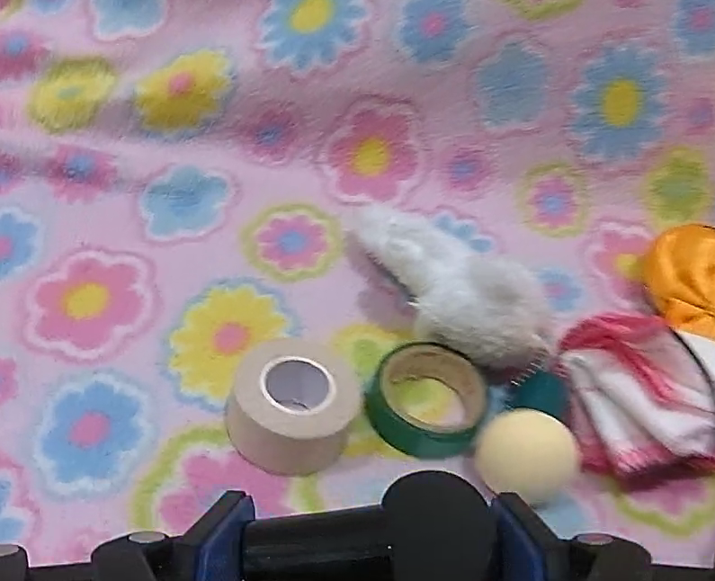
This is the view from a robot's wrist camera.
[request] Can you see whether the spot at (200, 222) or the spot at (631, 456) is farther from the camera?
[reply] The spot at (200, 222)
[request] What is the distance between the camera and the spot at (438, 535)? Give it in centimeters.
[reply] 12.2 cm
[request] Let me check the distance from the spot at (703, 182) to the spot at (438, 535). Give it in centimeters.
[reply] 35.5 cm
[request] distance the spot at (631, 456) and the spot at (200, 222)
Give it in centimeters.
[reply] 23.3 cm
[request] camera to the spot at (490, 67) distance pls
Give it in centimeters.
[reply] 36.9 cm
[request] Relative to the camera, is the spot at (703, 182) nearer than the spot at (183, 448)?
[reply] No
